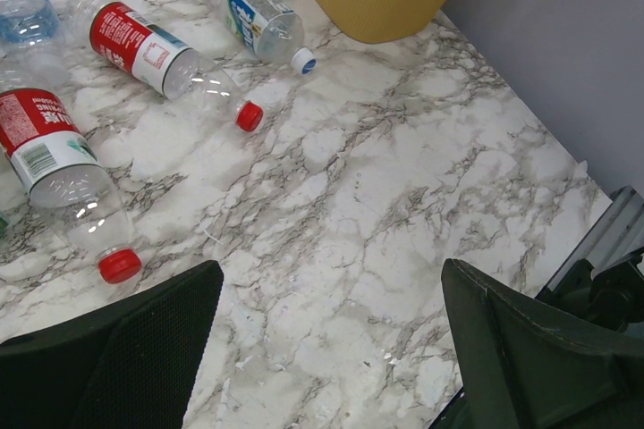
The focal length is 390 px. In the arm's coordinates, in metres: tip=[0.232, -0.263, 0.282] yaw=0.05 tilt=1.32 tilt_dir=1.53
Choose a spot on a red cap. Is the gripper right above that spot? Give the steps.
Red cap: pixel (121, 265)
Where the gripper would land: (254, 346)
Gap right in the image ≈ -0.123 m
Gap up in the image ≈ 0.058 m
Image right, in the arm's axes = (cos(yaw), sin(yaw)) = (cos(0.05), sin(0.05)) = (0.999, 0.050)
Image up, in the arm's axes = (-sin(yaw), cos(yaw)) = (-0.050, 0.999)
Move = gap right × image right + gap up × image up = -0.123 × (0.999, 0.050) + 0.058 × (-0.050, 0.999) = (-0.126, 0.052) m
Target = tip + move = (0.232, -0.263) + (-0.126, 0.052) = (0.106, -0.211) m
Length of the move = √((-0.126)² + 0.052²) = 0.136 m
Lined up (within 0.02 m)? 0.136 ≥ 0.02, so no
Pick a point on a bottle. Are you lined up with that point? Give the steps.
Bottle: pixel (76, 201)
Where the gripper would land: (254, 346)
Gap right in the image ≈ -0.169 m
Gap up in the image ≈ 0.111 m
Image right, in the arm's axes = (cos(yaw), sin(yaw)) = (cos(0.05), sin(0.05)) = (0.999, 0.050)
Image up, in the arm's axes = (-sin(yaw), cos(yaw)) = (-0.050, 0.999)
Move = gap right × image right + gap up × image up = -0.169 × (0.999, 0.050) + 0.111 × (-0.050, 0.999) = (-0.174, 0.102) m
Target = tip + move = (0.232, -0.263) + (-0.174, 0.102) = (0.058, -0.161) m
Length of the move = √((-0.174)² + 0.102²) = 0.202 m
Lined up (within 0.02 m)? 0.202 ≥ 0.02, so no
